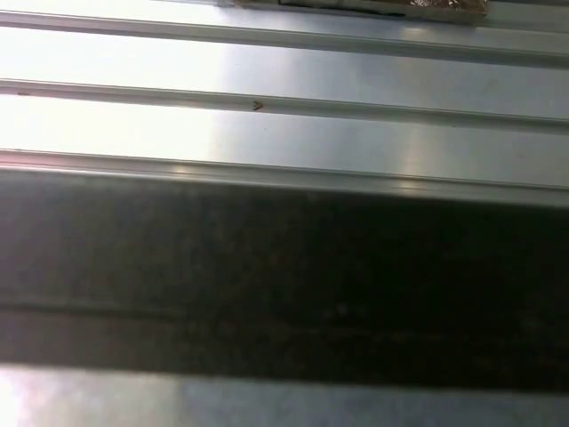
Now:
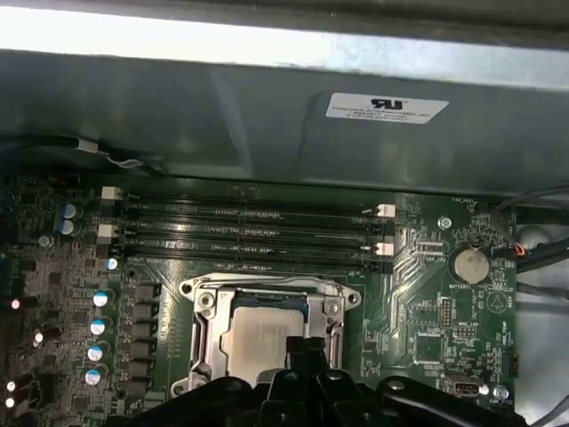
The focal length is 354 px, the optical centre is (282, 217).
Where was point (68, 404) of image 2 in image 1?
out of view
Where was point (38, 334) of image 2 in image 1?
out of view
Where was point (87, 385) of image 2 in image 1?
out of view
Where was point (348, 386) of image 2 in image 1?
on the gripper
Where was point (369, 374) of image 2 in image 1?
out of view
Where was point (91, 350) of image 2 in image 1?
out of view
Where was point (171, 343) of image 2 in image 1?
out of view
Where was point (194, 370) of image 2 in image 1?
out of view
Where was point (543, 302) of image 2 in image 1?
out of view
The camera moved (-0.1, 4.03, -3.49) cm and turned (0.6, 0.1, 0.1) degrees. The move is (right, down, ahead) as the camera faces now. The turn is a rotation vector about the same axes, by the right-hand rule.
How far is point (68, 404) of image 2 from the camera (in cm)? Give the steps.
Same point in image 1: out of view, so can't triangulate
Depth by eye ≈ 19.2 cm
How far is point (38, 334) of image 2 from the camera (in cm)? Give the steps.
Same point in image 1: out of view, so can't triangulate
Depth by eye ≈ 18.3 cm
